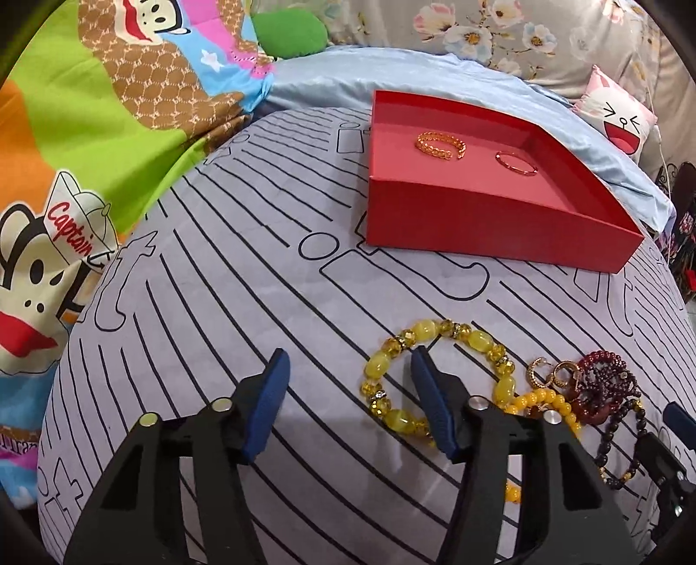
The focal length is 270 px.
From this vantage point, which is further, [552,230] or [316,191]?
[316,191]

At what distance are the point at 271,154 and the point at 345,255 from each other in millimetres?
166

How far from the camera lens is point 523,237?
0.466 ft

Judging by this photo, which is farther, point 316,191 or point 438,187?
point 316,191

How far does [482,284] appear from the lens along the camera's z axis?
0.150 m

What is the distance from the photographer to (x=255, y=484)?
0.284 ft

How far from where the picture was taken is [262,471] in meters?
0.091

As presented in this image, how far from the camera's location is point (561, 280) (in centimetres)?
15.1

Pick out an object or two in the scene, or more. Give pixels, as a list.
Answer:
- chunky yellow-stone bracelet (392, 374)
- cartoon blanket (87, 131)

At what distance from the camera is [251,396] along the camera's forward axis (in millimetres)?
80

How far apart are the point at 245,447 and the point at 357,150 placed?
0.272 metres

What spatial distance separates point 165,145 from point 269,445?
1.078 feet

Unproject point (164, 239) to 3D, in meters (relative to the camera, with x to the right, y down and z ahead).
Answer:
(-0.146, -0.035, 0.175)

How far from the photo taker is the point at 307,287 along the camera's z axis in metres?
0.149

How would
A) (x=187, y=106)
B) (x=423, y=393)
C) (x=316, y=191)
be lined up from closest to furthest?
(x=423, y=393)
(x=316, y=191)
(x=187, y=106)

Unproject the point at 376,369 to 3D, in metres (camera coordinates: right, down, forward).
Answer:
(0.013, 0.040, 0.117)

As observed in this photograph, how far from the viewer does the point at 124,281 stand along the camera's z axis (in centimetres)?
14.8

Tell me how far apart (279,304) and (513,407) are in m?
0.134
